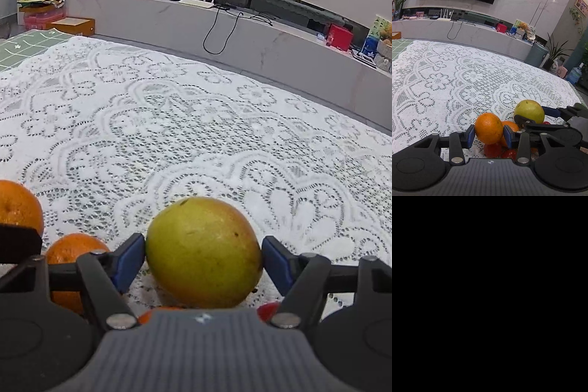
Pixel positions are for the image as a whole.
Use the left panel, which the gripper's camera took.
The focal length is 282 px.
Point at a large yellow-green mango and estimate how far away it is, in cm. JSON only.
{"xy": [204, 253], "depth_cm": 12.1}
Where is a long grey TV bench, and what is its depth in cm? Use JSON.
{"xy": [246, 33], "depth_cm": 143.0}
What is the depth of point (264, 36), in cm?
140.8
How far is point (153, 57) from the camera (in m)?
0.442
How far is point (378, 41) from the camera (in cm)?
133.6
